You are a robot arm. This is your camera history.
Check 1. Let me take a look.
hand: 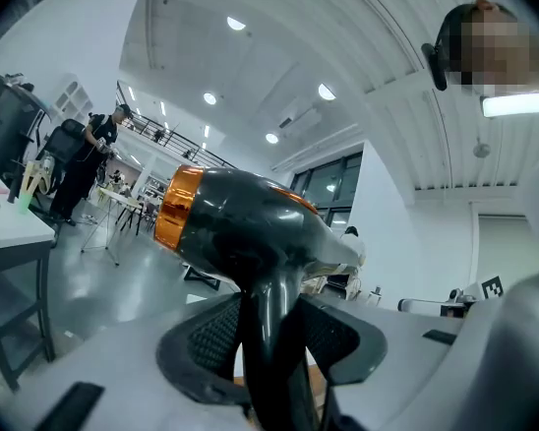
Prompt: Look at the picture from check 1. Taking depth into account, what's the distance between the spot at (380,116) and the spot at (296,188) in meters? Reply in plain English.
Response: Best guess: 5.1 m.

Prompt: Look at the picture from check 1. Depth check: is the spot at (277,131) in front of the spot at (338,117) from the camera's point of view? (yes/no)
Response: no

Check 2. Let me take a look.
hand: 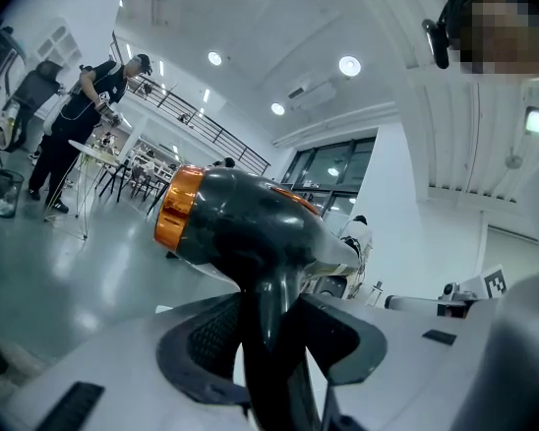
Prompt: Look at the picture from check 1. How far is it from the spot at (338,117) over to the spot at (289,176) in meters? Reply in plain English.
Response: 3.2 m or so.

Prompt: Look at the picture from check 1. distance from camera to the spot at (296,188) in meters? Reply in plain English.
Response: It's about 6.3 m away.

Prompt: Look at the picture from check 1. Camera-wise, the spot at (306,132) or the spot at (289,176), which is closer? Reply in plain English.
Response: The spot at (306,132) is nearer.

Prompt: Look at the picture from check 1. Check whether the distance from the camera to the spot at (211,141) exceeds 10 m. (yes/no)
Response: no

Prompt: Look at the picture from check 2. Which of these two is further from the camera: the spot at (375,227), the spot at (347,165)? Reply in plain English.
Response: The spot at (347,165) is the more distant one.

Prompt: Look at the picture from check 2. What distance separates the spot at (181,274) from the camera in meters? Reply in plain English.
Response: Roughly 1.3 m.

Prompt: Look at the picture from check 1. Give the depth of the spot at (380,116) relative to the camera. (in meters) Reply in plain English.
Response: The depth is 1.2 m.

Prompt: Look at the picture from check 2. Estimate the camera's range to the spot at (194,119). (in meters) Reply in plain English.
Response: Depth: 5.0 m.

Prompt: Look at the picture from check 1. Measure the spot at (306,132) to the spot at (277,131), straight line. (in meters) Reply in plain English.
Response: Roughly 1.3 m.

